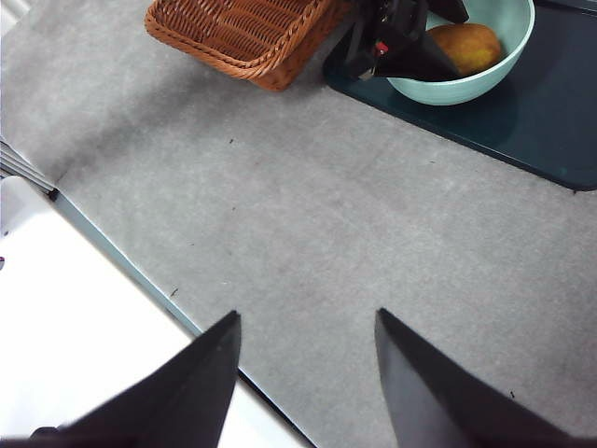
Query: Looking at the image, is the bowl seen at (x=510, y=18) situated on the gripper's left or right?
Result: Should be right.
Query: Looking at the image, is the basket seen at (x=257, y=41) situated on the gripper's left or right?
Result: Should be left.
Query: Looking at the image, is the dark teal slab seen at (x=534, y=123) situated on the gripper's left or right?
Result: Should be right.
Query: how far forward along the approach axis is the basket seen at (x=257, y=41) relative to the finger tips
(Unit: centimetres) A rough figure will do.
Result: 39 centimetres along the approach axis.
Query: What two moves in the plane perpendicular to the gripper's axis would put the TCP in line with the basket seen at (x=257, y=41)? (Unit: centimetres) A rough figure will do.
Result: Go 5 centimetres left and 9 centimetres up.
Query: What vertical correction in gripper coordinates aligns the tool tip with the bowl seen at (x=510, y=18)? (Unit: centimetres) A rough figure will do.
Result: Move the gripper 10 centimetres up.
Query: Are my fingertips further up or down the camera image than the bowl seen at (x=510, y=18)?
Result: In the camera image, the fingertips appear further down.
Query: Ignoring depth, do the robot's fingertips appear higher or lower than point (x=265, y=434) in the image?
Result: In the image, the robot's fingertips appear higher than point (x=265, y=434).
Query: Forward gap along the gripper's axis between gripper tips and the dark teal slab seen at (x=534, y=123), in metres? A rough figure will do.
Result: 0.23 metres.
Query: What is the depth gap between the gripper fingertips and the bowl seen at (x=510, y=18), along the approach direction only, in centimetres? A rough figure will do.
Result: Around 26 centimetres to go.
